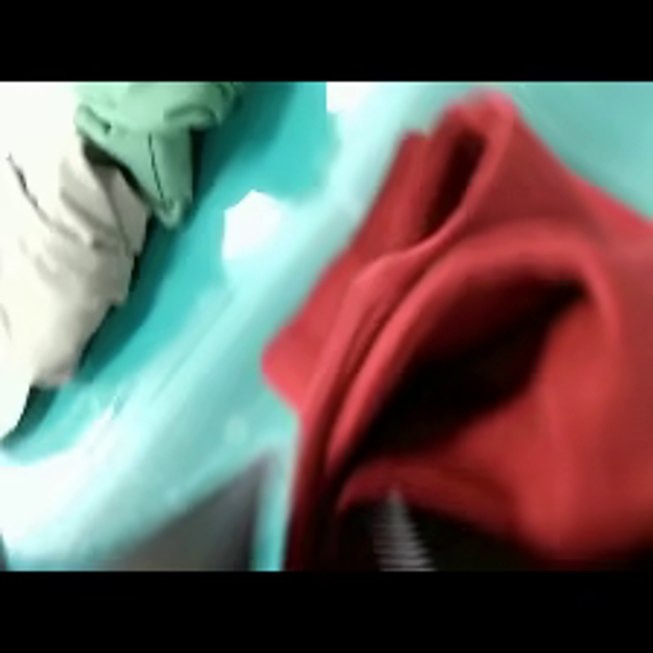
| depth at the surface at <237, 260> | 0.475 m |
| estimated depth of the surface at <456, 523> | 0.123 m |
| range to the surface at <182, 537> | 0.116 m |
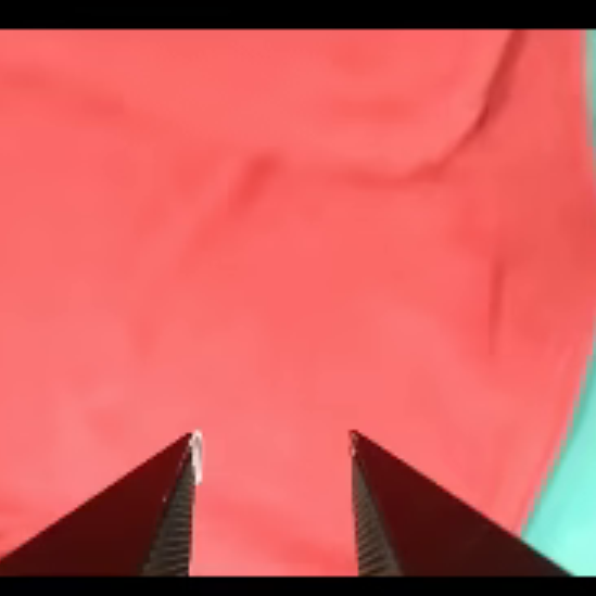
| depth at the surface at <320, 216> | 0.255 m |
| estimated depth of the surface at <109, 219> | 0.276 m |
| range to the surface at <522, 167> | 0.234 m |
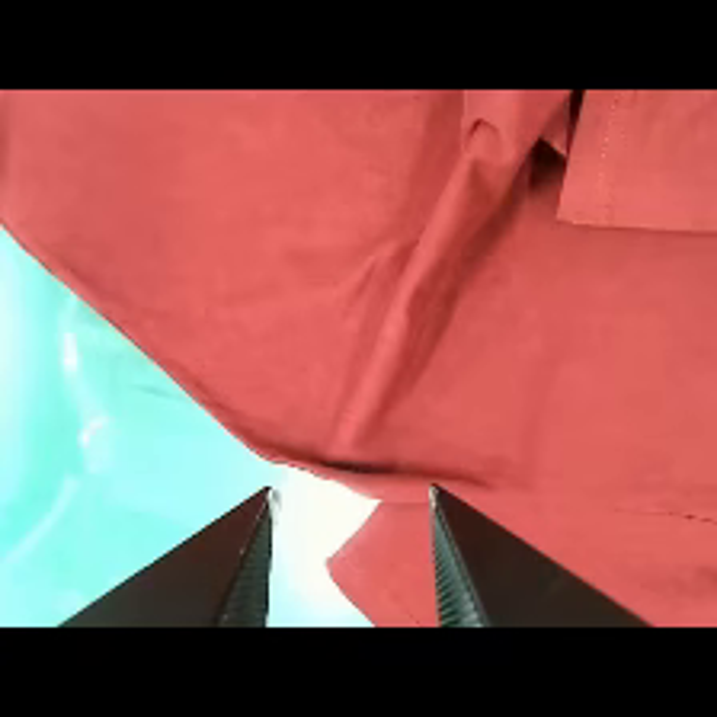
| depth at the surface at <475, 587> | 0.132 m |
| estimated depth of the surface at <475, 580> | 0.133 m |
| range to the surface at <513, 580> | 0.121 m |
